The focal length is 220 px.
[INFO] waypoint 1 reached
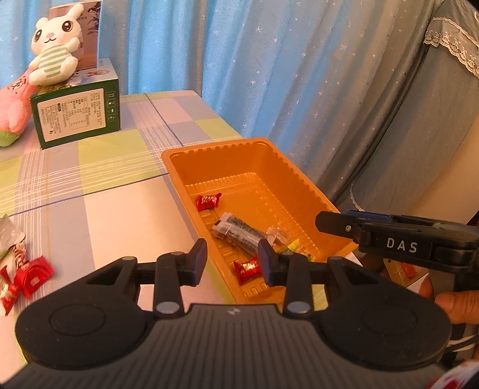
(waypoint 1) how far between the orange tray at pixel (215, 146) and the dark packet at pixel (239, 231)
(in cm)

16 centimeters

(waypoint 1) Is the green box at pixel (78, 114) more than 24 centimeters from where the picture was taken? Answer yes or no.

yes

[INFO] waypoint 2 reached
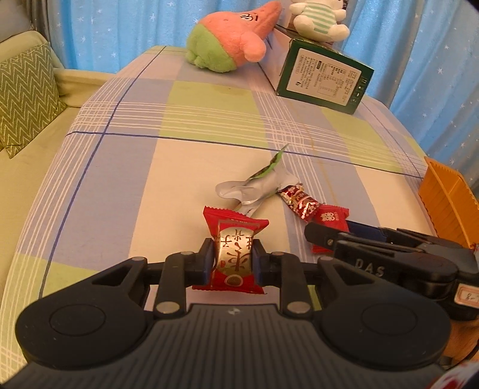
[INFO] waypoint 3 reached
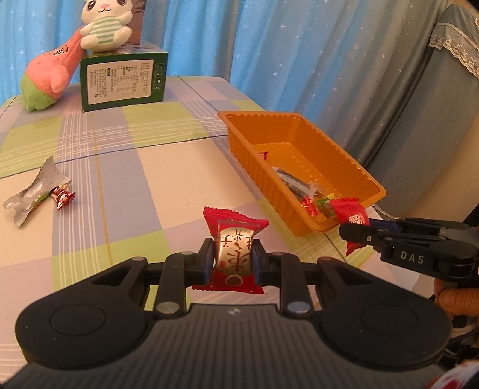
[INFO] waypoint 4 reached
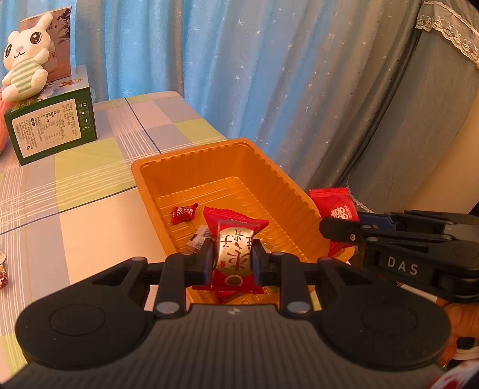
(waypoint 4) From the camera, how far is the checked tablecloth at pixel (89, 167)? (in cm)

36 centimeters

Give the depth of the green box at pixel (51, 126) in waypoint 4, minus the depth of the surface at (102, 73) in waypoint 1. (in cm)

-7 centimeters

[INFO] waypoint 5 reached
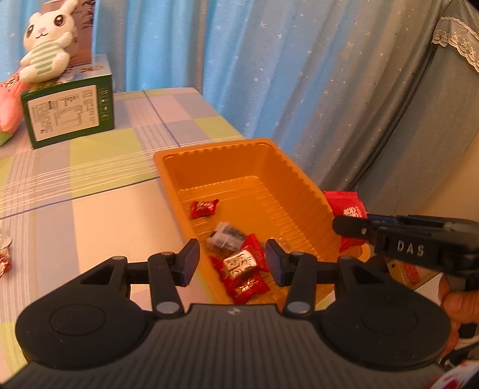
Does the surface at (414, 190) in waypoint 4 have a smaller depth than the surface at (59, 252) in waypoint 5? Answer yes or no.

no

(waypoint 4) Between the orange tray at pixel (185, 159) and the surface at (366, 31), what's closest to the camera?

the orange tray at pixel (185, 159)

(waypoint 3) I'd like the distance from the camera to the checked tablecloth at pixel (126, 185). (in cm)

30 centimeters

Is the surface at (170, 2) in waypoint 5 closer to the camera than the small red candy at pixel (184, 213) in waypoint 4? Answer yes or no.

no

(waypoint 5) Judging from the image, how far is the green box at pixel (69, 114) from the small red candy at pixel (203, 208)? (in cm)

34 centimeters

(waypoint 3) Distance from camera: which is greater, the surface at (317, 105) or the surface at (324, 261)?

the surface at (317, 105)

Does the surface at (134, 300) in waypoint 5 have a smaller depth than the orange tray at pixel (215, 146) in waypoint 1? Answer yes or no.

yes

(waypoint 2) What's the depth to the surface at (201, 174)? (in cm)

24 centimeters

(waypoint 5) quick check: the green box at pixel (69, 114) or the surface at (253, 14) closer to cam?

the green box at pixel (69, 114)

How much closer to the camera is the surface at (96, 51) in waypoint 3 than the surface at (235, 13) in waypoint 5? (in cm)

21 centimeters

